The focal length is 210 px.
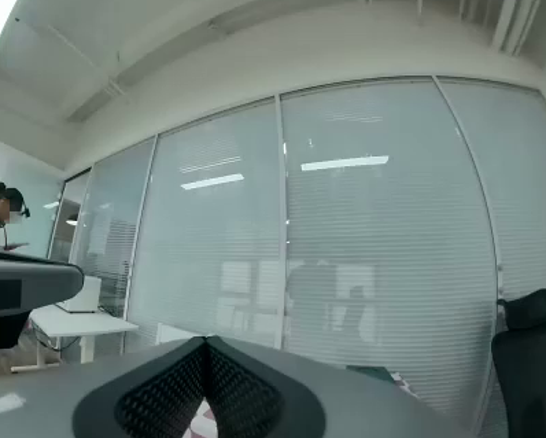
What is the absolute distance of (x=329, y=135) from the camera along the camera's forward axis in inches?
45.58

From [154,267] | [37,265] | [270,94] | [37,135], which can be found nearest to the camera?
[37,265]

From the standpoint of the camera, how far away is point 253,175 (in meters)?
1.186

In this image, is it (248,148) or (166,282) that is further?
(248,148)

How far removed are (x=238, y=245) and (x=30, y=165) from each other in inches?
116.59

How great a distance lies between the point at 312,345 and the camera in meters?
0.858

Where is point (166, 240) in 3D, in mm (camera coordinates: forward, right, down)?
(1180, -662, 133)

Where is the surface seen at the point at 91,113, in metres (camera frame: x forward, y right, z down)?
(2.113, -2.496, -1.657)

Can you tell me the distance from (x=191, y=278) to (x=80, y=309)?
32.80 inches

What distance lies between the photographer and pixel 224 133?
4.382ft

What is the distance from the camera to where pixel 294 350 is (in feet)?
2.832

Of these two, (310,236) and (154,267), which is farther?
(154,267)

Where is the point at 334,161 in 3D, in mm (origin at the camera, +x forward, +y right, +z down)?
(1105, 323, -298)

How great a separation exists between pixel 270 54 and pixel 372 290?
1760 mm

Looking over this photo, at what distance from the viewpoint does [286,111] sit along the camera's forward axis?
1.276 m

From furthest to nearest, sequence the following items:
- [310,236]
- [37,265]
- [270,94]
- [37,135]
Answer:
[37,135] → [270,94] → [310,236] → [37,265]

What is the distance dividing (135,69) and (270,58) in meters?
1.678

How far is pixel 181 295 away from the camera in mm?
1045

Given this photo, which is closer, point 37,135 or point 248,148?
point 248,148

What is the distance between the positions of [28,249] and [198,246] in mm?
2502

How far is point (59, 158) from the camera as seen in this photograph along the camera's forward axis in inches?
74.62

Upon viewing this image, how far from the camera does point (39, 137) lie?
1612 millimetres

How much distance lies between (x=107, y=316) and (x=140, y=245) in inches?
22.31
